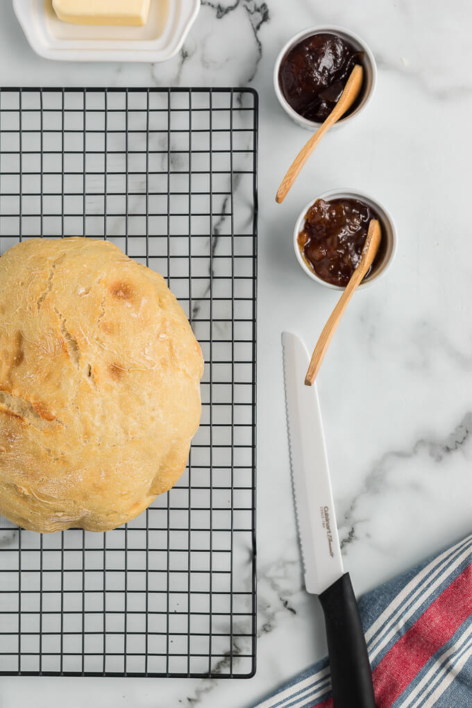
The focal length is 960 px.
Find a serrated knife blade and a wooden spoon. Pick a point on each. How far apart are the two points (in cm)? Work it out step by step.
Serrated knife blade: pixel (309, 472), depth ≈ 75.9 cm
Wooden spoon: pixel (345, 299), depth ≈ 70.6 cm
Difference across the image ≈ 13.6 cm
Depth difference = 75.9 - 70.6 = 5.3 cm
Distance = √(difference across the image² + depth difference²) = √(13.6² + 5.3²) = 14.6 cm
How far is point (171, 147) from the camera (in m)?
0.77
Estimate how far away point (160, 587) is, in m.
0.76
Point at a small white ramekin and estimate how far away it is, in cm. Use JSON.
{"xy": [366, 66], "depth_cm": 72.3}
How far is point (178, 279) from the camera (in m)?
0.76
